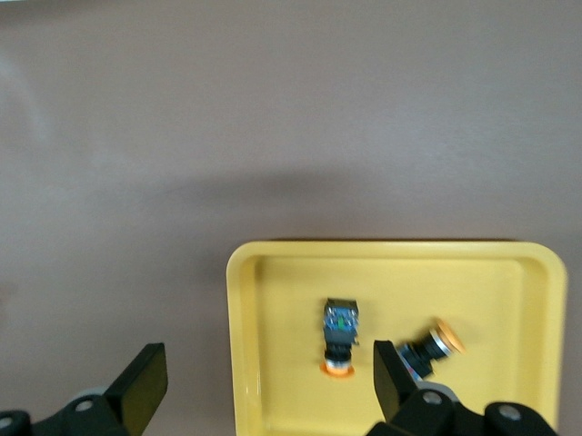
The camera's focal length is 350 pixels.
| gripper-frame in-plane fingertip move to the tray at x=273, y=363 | Left: 10 millimetres / down: 140 millimetres. |
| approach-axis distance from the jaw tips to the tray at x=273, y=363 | 238 millimetres. |
